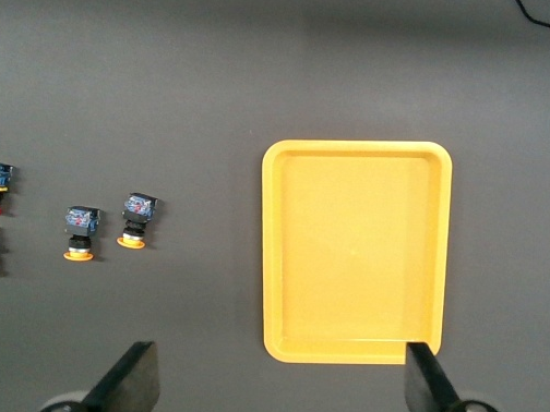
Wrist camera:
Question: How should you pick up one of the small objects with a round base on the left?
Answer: Close your fingers gently around its narrow dark middle and lift it straight up.

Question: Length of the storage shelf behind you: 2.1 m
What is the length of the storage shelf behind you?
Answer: The storage shelf behind you is 2.1 m long.

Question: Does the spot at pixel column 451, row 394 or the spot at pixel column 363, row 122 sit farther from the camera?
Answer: The farther one is the spot at pixel column 363, row 122.

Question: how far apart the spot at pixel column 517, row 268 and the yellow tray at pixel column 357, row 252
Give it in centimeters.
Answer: Roughly 24.3cm.

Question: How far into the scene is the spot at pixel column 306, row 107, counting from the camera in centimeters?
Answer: 60.8cm.

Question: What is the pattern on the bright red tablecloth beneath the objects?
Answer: The surface is plain grey, not red.

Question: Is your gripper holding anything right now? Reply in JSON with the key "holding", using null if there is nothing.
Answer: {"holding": null}

